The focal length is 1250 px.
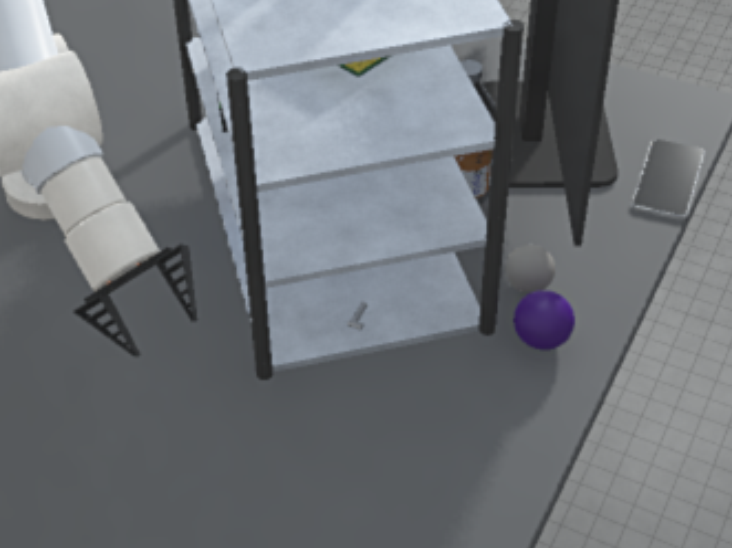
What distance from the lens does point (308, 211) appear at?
1389 millimetres

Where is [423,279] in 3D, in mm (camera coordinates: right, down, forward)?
(68, 6, 1503)

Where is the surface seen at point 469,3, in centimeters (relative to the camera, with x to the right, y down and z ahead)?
(9.8, -25.6, 119.2)

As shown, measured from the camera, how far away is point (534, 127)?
1.664 meters

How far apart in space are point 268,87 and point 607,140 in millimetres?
550

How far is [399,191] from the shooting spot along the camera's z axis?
1411 mm

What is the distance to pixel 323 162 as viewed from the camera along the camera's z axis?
4.063ft

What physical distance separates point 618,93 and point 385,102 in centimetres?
57.2

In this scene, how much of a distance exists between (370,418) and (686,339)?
1350 millimetres

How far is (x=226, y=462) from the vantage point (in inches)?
52.25

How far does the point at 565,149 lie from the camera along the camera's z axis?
1492 mm

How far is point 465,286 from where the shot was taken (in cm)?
149.5

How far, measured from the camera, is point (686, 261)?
271.6 centimetres

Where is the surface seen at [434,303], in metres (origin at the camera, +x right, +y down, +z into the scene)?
(0.079, 0.034, 1.475)

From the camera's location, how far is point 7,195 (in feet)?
5.227
